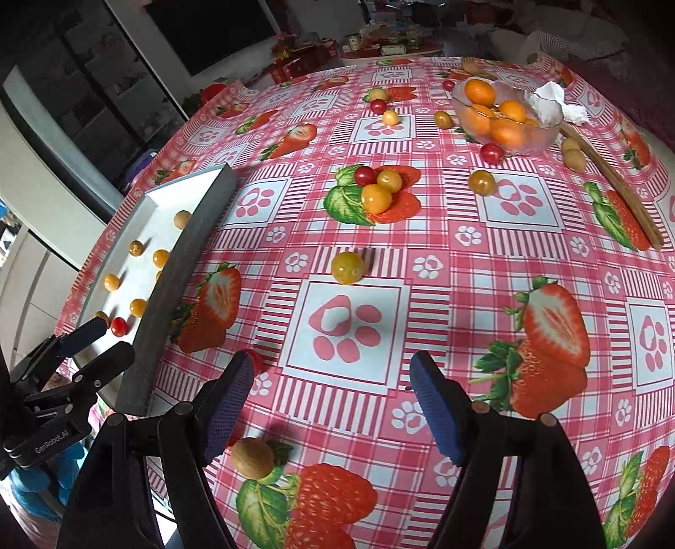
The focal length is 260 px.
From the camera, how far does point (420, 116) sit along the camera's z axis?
25.6cm

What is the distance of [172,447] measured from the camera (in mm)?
53

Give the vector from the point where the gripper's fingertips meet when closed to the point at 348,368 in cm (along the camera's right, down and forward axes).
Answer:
(1.0, 1.1, 1.9)

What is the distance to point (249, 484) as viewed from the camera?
12.6 centimetres

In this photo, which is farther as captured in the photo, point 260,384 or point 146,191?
point 146,191

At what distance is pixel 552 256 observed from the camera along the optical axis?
0.13 m

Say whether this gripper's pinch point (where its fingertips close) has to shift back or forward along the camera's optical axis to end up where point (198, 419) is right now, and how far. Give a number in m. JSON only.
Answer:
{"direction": "back", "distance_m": 0.063}

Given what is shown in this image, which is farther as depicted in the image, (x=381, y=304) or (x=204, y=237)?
(x=204, y=237)

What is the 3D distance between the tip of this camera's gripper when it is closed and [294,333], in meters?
0.05

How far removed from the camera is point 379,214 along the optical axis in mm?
196

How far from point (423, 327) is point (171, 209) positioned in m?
0.37

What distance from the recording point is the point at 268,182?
26.8cm

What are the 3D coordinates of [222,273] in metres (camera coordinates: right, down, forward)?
(-0.098, -0.013, 0.221)

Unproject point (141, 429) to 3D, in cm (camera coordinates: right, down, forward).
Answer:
(-6.5, 4.9, 6.2)

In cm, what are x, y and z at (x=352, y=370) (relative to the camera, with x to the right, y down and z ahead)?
(1.3, 4.8, 14.7)

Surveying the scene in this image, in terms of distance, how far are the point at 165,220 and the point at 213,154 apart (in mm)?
163

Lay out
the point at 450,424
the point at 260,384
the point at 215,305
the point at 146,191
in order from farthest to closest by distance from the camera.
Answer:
the point at 146,191
the point at 215,305
the point at 260,384
the point at 450,424

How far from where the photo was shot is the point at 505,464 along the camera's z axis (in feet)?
0.30

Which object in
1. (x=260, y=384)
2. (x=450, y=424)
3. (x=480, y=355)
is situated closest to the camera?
(x=450, y=424)

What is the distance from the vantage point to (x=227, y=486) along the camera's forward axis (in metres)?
0.13

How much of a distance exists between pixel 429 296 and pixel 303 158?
0.22 m

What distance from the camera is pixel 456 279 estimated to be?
0.495 ft

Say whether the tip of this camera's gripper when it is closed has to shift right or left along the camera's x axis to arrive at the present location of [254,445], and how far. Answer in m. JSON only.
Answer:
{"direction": "left", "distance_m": 0.044}

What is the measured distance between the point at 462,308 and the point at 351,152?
199 millimetres

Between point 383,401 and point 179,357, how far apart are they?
17.0 cm

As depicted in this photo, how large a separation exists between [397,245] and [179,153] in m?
0.49

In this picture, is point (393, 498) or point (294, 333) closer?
point (393, 498)
